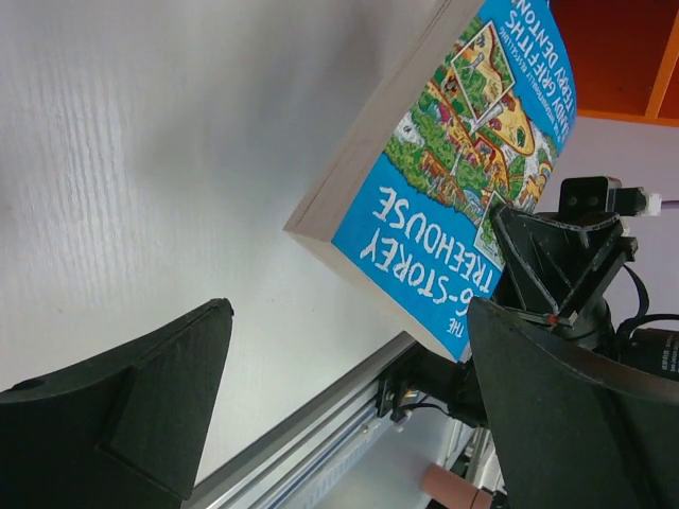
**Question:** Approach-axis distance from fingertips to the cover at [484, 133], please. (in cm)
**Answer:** About 12.3 cm along the axis.

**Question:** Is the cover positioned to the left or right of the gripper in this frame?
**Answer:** Right!

